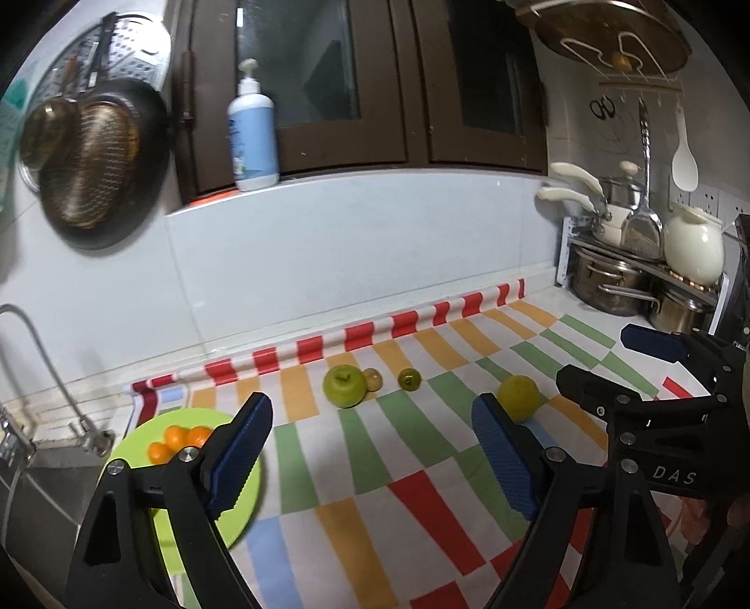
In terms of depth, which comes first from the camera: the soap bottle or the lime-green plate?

the lime-green plate

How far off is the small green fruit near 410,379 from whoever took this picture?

33.2 cm

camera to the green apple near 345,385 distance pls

30.5 cm

